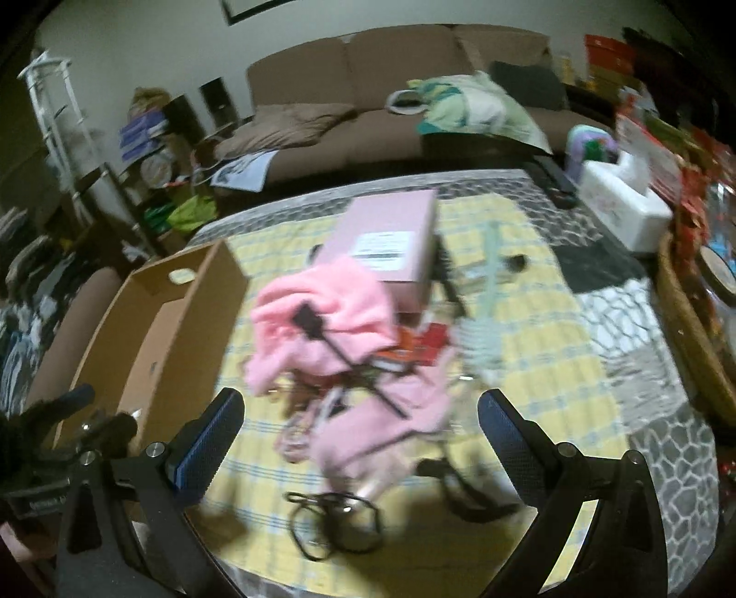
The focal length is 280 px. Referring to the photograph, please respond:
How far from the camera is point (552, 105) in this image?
0.904 metres

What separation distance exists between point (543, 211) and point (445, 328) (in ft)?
1.065

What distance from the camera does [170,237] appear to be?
1328 mm

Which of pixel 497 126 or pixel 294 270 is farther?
pixel 497 126

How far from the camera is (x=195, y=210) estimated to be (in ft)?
3.830

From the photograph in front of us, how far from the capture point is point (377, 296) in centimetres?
23.5

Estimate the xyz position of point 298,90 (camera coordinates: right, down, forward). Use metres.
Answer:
(-0.338, -1.167, 1.186)

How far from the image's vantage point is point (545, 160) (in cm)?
46.5

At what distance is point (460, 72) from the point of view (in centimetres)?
102.6

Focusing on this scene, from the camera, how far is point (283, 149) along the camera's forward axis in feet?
3.163

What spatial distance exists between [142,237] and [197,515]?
1370mm

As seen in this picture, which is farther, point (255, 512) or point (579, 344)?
point (579, 344)

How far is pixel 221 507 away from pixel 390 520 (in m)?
0.163

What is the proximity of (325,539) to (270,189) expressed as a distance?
3.711 feet

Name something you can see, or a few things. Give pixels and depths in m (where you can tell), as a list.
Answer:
- pink flat box (391, 239): 0.276 m
- black cable (336, 520)
- pink cloth (331, 313): 0.238 m
- black brush (310, 320): 0.235 m
- basket (690, 313)
- white tissue box (626, 207)

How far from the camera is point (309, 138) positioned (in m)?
0.932

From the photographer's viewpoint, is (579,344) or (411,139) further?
(411,139)

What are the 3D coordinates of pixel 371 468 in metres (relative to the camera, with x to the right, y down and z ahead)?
(0.008, 0.134, 0.206)
